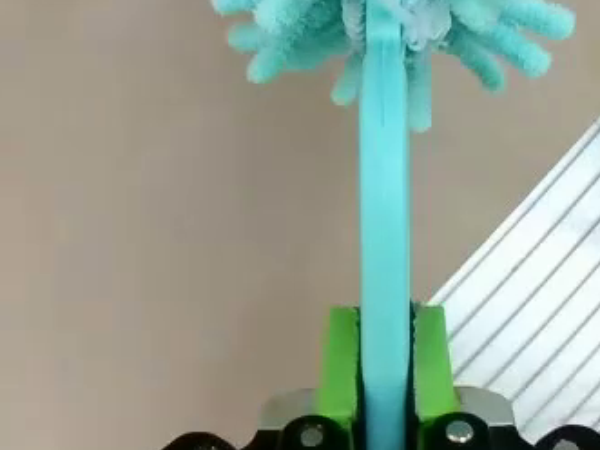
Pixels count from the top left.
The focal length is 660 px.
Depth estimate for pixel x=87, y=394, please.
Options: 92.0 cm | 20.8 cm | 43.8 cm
43.8 cm

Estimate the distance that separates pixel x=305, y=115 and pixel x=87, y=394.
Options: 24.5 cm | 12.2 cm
24.5 cm

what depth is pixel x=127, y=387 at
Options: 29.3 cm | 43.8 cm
43.8 cm

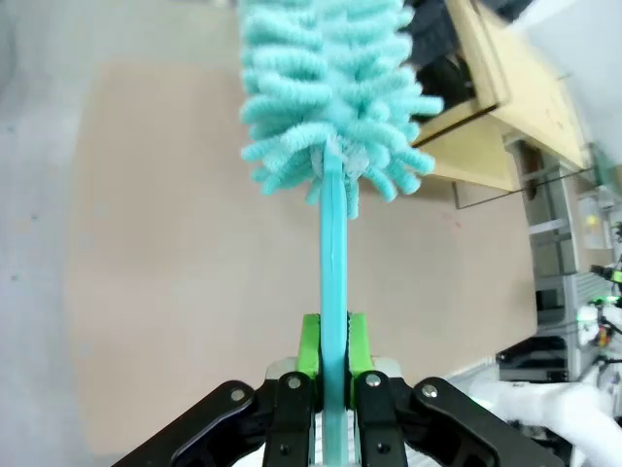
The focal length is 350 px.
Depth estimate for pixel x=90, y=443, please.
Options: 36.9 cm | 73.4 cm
36.9 cm

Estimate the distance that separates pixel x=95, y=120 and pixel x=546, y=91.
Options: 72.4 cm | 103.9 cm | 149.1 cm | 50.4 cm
72.4 cm

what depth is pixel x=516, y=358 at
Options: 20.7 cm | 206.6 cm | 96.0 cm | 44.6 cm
206.6 cm

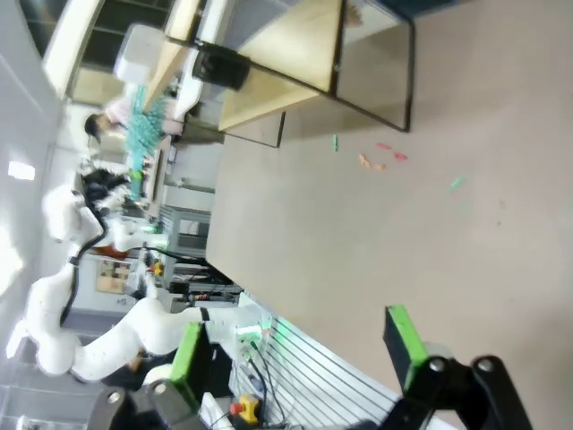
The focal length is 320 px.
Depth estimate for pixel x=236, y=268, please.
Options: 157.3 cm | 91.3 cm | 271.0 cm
91.3 cm

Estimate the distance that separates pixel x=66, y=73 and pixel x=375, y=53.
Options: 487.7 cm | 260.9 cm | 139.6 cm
487.7 cm

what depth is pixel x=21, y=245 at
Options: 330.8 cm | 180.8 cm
330.8 cm

